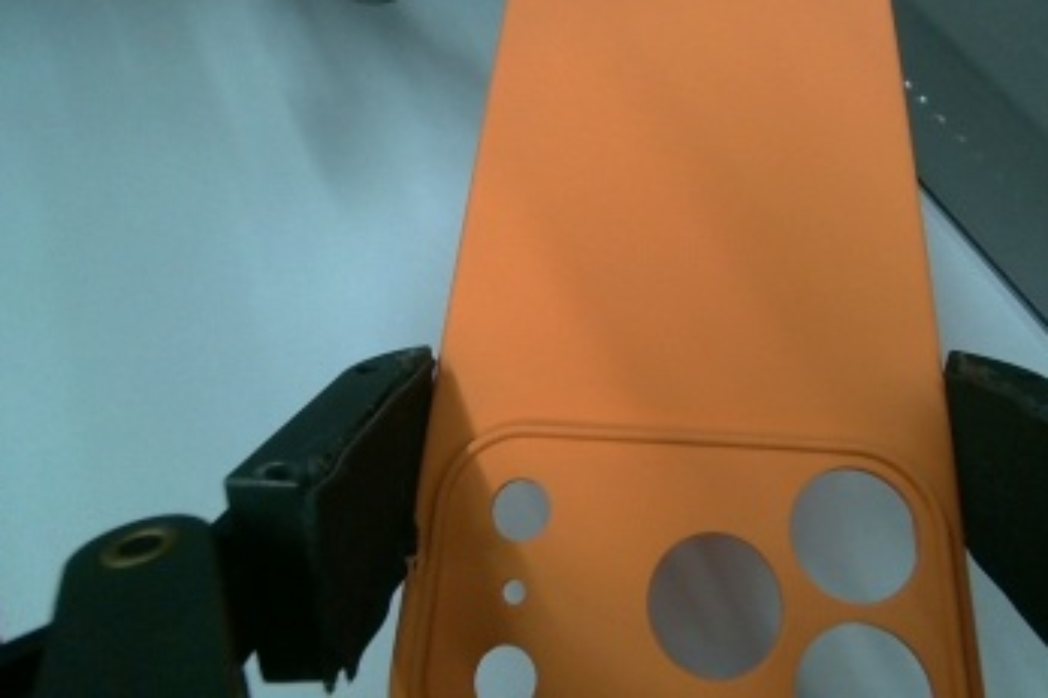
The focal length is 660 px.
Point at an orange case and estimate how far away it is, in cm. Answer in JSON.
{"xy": [693, 342], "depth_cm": 8.3}
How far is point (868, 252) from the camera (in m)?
0.088
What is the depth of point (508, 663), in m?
0.117
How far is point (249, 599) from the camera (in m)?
0.060
